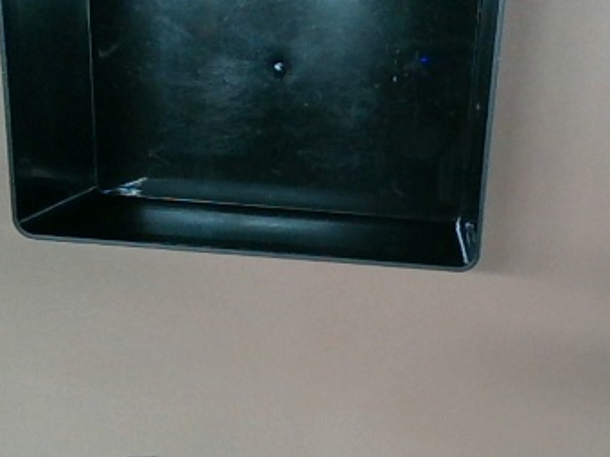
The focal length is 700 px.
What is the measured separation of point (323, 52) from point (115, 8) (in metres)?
0.166

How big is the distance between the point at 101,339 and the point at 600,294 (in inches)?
16.92

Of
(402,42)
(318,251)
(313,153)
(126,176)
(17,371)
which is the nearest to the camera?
(318,251)

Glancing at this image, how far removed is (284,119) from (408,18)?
0.125 m

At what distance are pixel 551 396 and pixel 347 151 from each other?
10.75 inches

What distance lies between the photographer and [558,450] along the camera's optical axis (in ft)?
1.915

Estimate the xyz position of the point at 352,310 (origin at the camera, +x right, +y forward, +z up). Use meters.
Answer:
(0.041, 0.589, -0.070)

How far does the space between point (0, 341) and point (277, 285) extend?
254 millimetres

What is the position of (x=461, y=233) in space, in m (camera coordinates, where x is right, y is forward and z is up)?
(0.121, 0.526, -0.004)

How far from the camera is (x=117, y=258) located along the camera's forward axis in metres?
0.618

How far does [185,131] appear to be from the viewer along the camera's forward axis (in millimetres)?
579

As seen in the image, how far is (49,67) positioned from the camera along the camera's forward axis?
1.771 feet

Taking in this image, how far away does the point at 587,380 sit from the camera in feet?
1.849

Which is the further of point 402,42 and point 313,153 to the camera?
point 313,153

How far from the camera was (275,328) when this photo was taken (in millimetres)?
607

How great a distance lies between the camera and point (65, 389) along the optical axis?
0.658 m

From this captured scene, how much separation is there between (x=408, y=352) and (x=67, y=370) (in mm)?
303

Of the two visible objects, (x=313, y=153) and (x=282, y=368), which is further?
(x=282, y=368)

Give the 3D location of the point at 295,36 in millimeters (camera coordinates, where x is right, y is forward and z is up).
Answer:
(-6, 542, 148)

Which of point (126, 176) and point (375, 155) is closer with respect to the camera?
point (375, 155)

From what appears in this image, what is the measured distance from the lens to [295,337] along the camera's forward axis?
23.83 inches

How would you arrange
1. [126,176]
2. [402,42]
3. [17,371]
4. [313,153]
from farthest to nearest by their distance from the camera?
[17,371], [126,176], [313,153], [402,42]

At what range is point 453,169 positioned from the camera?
543 mm
